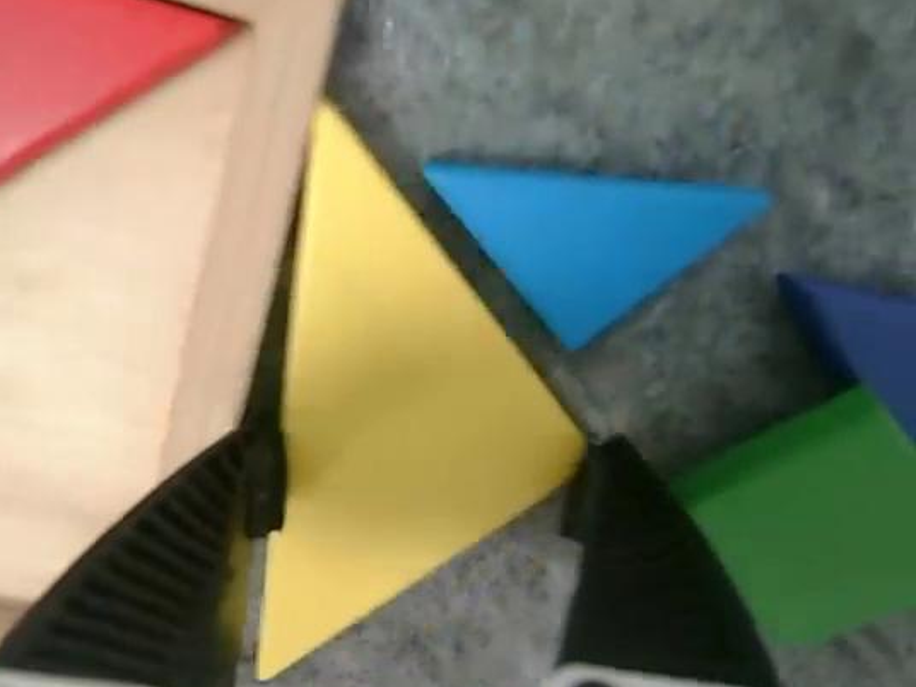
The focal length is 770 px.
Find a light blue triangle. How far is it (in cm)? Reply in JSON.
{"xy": [592, 240], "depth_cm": 10.9}
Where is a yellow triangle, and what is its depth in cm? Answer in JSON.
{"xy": [395, 409], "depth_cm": 11.3}
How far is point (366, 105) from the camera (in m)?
0.11
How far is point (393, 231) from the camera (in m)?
0.11
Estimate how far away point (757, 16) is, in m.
0.11
